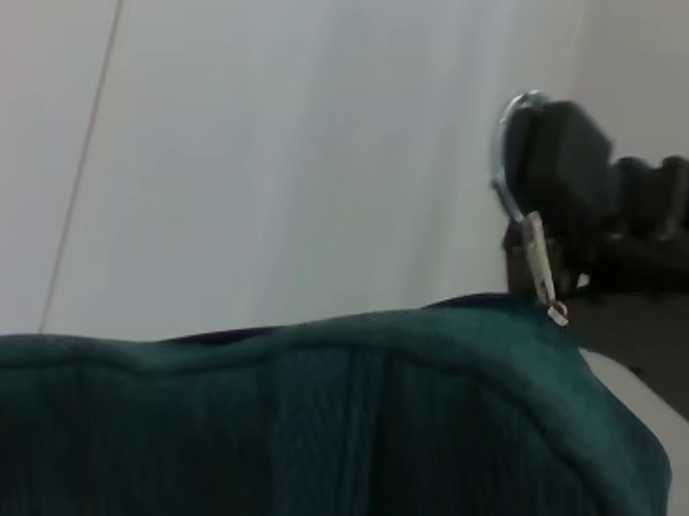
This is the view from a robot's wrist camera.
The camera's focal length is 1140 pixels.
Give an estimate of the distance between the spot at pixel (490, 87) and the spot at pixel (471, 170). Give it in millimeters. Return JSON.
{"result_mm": 86}
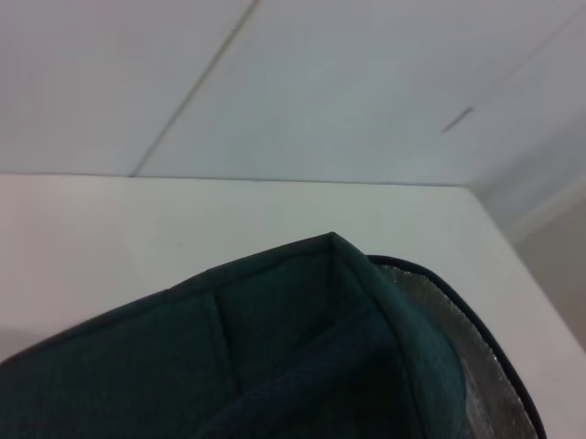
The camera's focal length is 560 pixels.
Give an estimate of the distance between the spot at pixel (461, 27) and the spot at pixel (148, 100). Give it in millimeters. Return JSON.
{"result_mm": 278}
